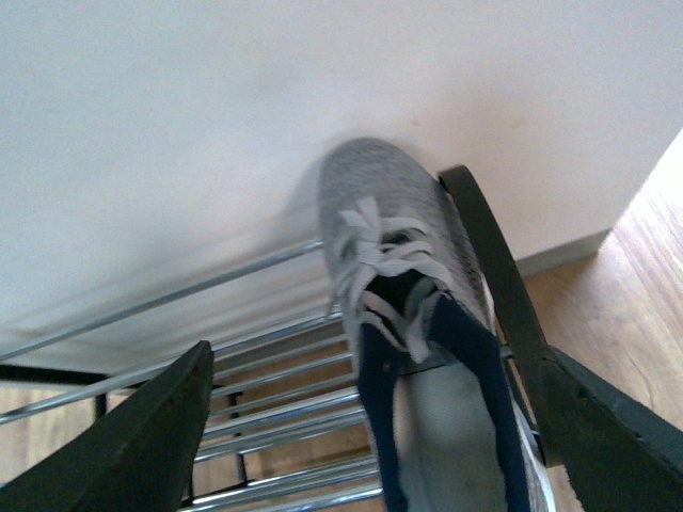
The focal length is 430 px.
Q: Is the distance from the camera to the spot at <461, 173> smaller than the distance from the camera to the spot at <107, 217>? Answer yes or no.
A: Yes
Q: Is the distance from the camera to the spot at <185, 456> smaller than the distance from the camera to the spot at <56, 148>? Answer yes or no.
A: Yes
Q: From where this photo was taken, how far away is the spot at <437, 67> (m)? Tell me briefly.
A: Its depth is about 0.241 m.
Q: Guess how far the spot at <218, 82> is from the lens. Report lengths in m. Tell me briefly.
A: Around 0.213 m.
